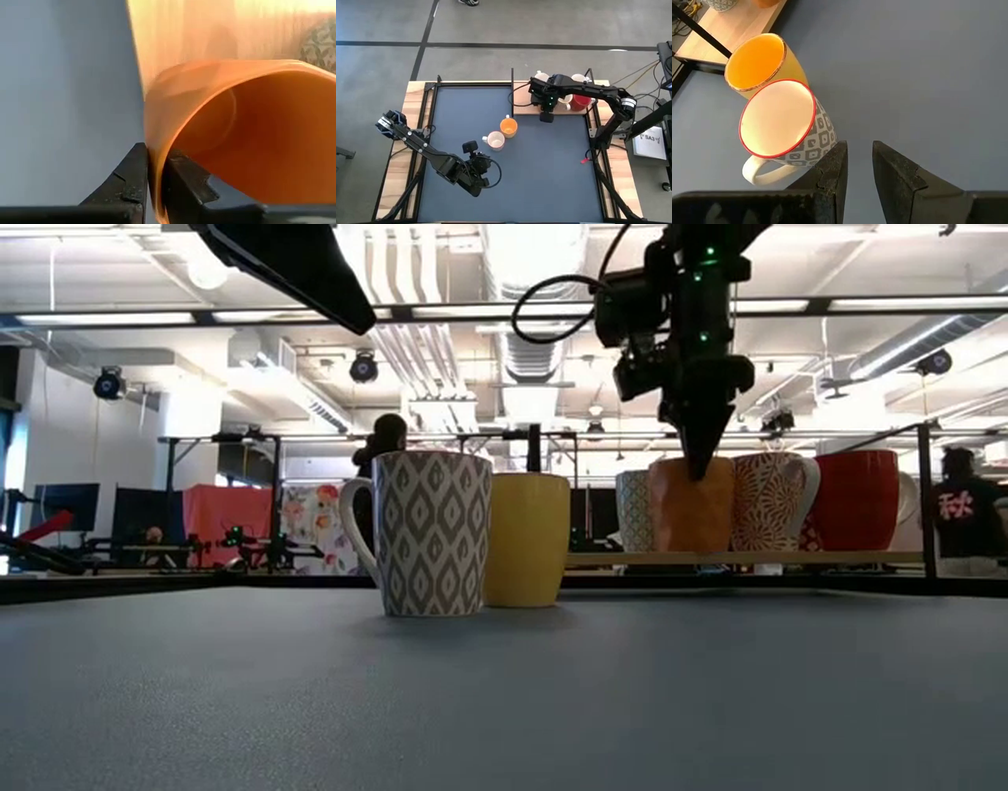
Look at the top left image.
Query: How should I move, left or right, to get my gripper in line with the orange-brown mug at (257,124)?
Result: right
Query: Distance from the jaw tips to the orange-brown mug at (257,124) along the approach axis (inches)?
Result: 1.6
